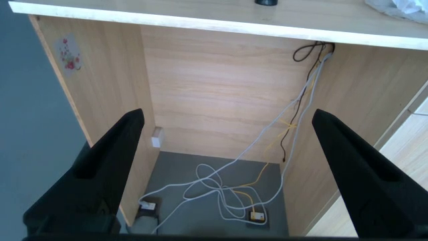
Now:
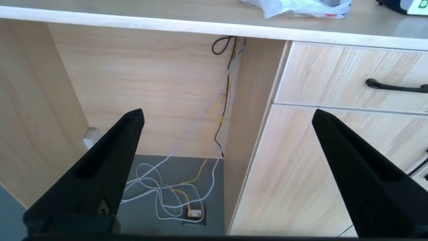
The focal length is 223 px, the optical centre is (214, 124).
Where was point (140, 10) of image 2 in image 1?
[313, 22]
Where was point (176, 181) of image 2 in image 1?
[237, 184]
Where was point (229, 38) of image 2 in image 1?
[313, 46]
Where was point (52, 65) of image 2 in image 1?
[140, 67]
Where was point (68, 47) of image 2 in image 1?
[155, 50]
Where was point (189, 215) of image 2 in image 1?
[252, 217]
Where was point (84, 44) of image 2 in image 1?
[171, 48]
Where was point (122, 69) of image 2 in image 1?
[200, 72]
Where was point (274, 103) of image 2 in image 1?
[414, 113]
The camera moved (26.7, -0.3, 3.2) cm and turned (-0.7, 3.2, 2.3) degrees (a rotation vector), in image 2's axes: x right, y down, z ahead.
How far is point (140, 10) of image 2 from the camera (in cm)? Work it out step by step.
Same point in image 1: (313, 22)
Lens distortion: small
With the camera's turn undone = (313, 22) rotated by (0.7, -3.2, -2.3) degrees = (295, 17)
Shift in x = 295 - 140 = 155 px
Pixels from centre = 295 - 214 = 81 px
Depth = (focal length * move right - pixels from centre * move ahead) / shift = (223 * 26.7 - 81 * 3.2) / 155 = (5954.1 - 259.2) / 155 = 5694.9 / 155 = 36.7 cm
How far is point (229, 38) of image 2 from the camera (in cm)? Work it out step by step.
Same point in image 1: (313, 46)
Lens distortion: small
With the camera's turn undone = (313, 46) rotated by (0.7, -3.2, -2.3) degrees = (296, 41)
Shift in x = 296 - 229 = 67 px
Pixels from centre = 296 - 214 = 82 px
Depth = (focal length * move right - pixels from centre * move ahead) / shift = (223 * 26.7 - 82 * 3.2) / 67 = (5954.1 - 262.4) / 67 = 5691.7 / 67 = 85.0 cm
